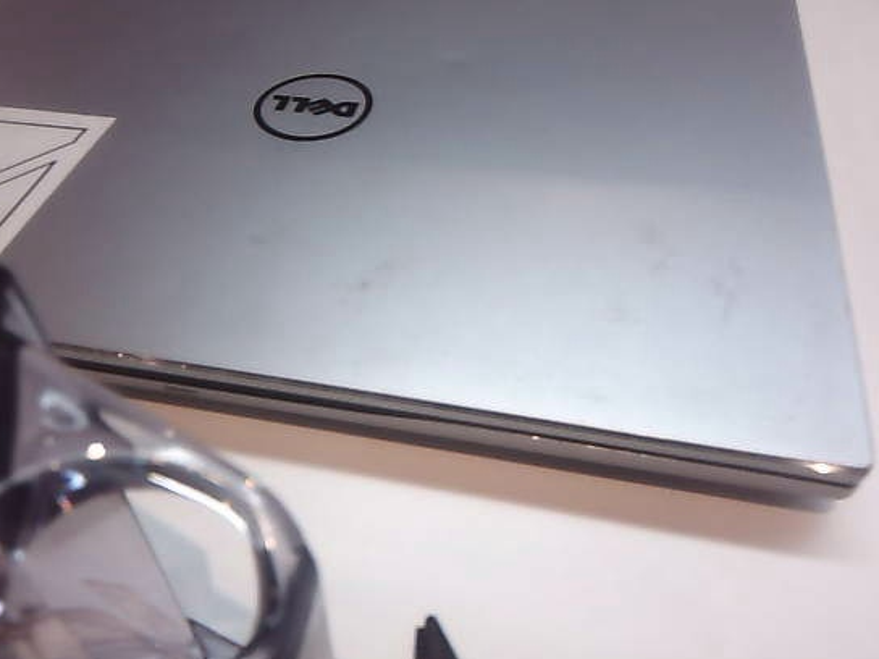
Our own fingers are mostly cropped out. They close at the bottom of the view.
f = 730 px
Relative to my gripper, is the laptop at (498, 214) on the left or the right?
right
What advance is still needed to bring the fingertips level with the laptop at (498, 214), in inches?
5.5
